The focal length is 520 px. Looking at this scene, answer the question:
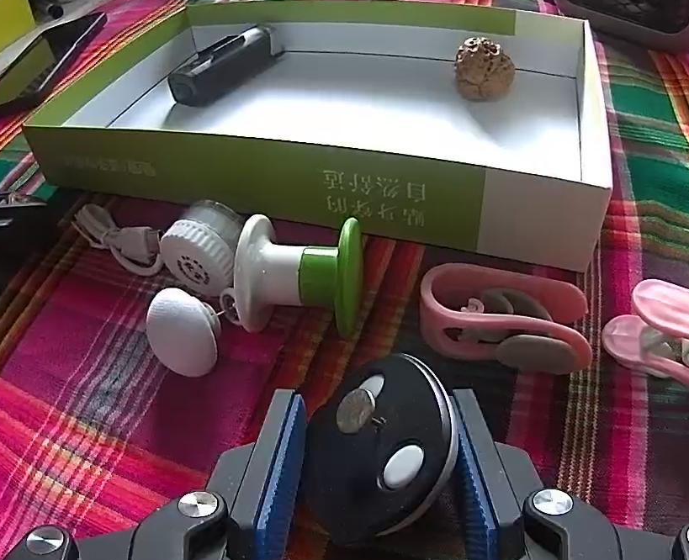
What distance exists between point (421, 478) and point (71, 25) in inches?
19.16

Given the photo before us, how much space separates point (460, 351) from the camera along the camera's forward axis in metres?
0.139

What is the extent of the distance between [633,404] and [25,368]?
0.193m

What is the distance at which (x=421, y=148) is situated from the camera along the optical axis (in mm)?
208

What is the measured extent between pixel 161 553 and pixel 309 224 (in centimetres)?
13.2

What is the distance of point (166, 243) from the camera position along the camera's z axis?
0.508 ft

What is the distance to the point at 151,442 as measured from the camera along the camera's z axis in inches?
5.23

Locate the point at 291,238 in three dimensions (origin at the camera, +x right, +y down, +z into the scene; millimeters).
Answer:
(-19, -15, 181)

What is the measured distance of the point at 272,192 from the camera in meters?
0.177

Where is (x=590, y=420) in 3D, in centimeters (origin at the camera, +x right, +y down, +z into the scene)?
(6.6, 3.8, 12.4)

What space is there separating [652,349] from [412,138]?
132 mm

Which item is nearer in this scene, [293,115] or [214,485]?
[214,485]

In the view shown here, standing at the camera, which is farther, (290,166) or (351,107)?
(351,107)

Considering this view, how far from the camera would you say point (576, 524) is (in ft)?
0.230

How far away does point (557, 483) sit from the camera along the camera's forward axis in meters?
0.114

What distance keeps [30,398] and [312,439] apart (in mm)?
100

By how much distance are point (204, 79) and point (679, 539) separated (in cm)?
26.5

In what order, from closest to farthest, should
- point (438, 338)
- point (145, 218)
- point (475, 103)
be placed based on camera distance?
point (438, 338), point (145, 218), point (475, 103)

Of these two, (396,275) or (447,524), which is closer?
(447,524)

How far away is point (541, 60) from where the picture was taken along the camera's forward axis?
241 millimetres

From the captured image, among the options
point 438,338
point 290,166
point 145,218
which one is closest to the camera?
point 438,338

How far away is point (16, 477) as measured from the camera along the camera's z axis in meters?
0.126

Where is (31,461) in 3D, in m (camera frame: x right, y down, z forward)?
(-0.096, 0.055, 0.130)
